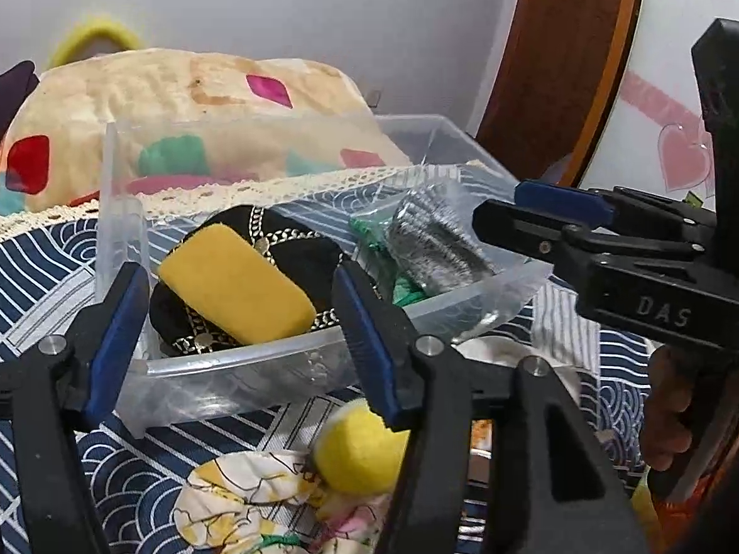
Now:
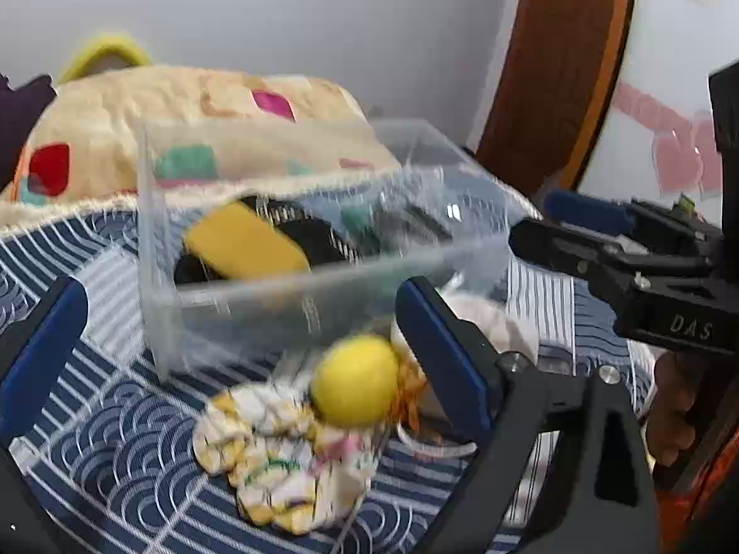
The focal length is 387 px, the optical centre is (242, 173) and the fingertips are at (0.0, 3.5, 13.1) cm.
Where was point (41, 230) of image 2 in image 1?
[1, 246]
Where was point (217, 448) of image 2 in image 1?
[202, 523]
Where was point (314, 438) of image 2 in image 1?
[317, 507]
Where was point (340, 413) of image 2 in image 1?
[348, 483]
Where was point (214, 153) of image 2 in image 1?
[205, 145]
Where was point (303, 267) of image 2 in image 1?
[306, 312]
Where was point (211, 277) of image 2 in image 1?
[192, 317]
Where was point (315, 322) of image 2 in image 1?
[320, 374]
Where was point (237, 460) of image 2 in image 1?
[225, 540]
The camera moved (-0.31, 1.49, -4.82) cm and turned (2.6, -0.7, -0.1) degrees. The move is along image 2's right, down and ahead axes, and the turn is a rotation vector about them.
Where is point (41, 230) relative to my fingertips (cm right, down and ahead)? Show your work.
Same point in image 1: (1, 246)
Lens distortion: too large to triangulate
Depth ≈ 26.9 cm
Right of the camera ≈ -15.6 cm
Down from the camera ≈ 4.5 cm
From the fingertips = (right, down, depth) - fingertips = (-15.6, 4.5, 26.9) - (0.0, 3.5, 13.1) = (-15.6, 1.0, 13.8) cm
If I closed now, would that point be between the fingertips? no
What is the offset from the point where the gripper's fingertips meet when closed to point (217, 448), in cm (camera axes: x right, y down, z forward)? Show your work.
Same point in image 1: (202, 523)
Lens distortion: too large to triangulate
Depth ≈ 14.7 cm
Right of the camera ≈ -1.2 cm
Down from the camera ≈ 12.9 cm
From the fingertips = (right, down, depth) - fingertips = (-1.2, 12.9, 14.7) - (0.0, 3.5, 13.1) = (-1.2, 9.4, 1.6) cm
If I closed now, would that point be between the fingertips? no
